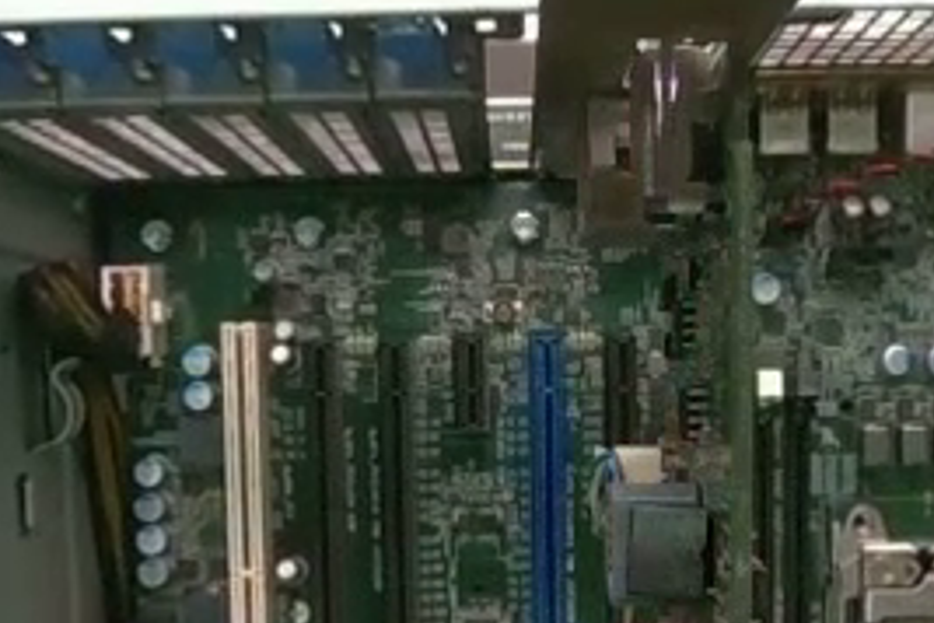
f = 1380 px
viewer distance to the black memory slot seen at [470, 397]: 15 inches
